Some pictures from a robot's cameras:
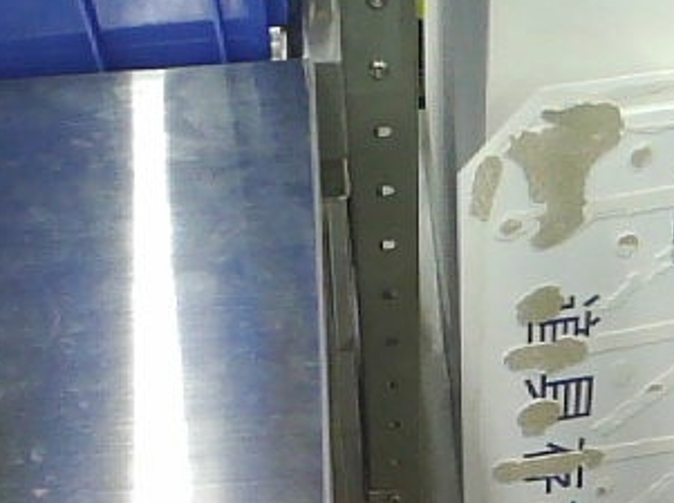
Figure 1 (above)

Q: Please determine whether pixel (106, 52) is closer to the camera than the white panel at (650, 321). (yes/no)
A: Yes.
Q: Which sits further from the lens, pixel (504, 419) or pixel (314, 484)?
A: Probably pixel (504, 419).
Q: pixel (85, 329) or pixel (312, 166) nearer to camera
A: Pixel (85, 329), I think.
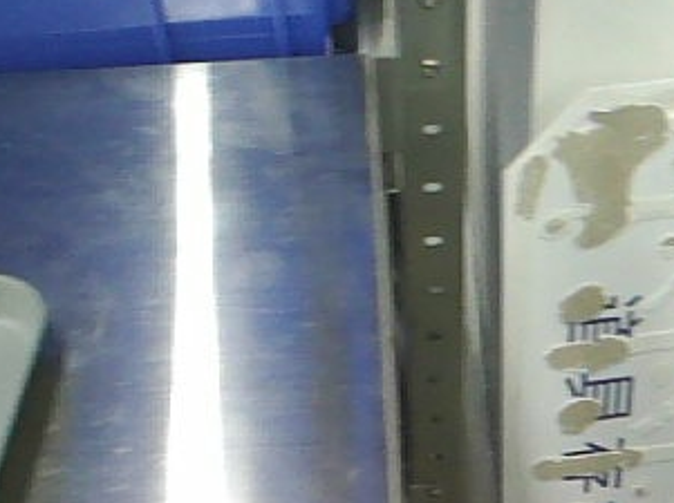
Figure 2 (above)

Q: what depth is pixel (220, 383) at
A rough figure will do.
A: About 403 millimetres.
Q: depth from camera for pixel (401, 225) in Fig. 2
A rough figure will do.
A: The depth is 830 millimetres.
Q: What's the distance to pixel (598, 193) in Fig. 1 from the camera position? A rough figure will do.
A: Roughly 871 millimetres from the viewpoint.
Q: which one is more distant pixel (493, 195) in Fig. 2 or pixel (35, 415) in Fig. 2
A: The more distant is pixel (493, 195) in Fig. 2.
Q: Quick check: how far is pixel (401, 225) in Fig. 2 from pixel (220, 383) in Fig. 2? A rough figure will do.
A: Around 442 millimetres.
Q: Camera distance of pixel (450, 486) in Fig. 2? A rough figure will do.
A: 1007 millimetres.
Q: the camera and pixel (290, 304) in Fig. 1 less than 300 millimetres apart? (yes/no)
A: No.
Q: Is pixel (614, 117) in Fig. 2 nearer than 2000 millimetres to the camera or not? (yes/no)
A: Yes.
